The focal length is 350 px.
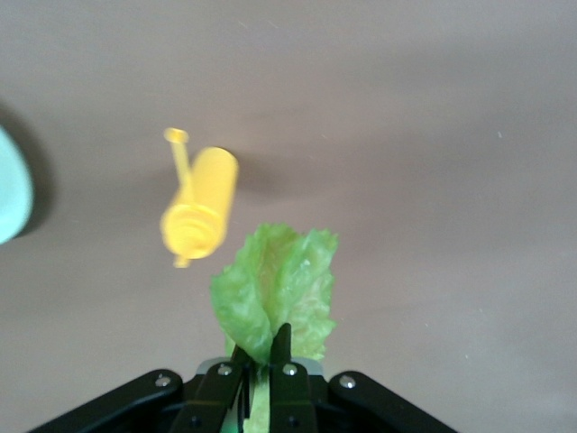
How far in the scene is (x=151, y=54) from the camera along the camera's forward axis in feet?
1.098

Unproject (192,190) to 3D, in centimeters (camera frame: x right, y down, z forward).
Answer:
(-7.9, -2.2, 28.0)

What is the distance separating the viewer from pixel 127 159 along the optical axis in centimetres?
38.6

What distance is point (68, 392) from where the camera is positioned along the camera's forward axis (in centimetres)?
58.4

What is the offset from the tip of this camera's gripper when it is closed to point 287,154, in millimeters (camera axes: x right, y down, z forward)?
(7, -131, 227)

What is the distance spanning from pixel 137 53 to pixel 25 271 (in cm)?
32.9

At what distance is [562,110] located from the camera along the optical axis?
1.254 ft

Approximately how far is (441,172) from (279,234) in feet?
1.058

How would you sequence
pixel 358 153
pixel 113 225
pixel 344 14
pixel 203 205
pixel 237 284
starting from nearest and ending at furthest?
pixel 237 284
pixel 203 205
pixel 344 14
pixel 358 153
pixel 113 225

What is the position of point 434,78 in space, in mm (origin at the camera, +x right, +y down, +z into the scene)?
(148, -145, 358)

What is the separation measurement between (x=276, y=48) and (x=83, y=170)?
0.252 m

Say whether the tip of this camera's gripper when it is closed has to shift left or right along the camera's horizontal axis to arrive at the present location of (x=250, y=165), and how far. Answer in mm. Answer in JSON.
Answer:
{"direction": "left", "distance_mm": 35}

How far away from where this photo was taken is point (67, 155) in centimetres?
38.1

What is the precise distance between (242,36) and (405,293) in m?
0.396

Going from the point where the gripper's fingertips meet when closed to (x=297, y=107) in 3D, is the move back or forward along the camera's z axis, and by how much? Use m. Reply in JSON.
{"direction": "forward", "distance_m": 0.202}

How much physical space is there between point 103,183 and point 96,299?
187 millimetres

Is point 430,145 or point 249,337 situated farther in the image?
point 430,145

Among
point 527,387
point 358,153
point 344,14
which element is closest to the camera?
point 344,14

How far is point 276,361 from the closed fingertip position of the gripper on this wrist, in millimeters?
40

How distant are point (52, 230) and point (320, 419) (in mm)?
444

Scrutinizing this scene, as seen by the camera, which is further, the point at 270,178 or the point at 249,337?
the point at 270,178

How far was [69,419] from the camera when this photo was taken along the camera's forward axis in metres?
0.093

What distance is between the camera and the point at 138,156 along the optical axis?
38.5 cm

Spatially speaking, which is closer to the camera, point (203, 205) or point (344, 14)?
point (203, 205)

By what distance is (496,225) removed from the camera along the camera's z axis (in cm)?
45.5

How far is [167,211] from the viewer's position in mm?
421

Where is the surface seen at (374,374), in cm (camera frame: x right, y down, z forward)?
(14.5, 27.1, 60.0)
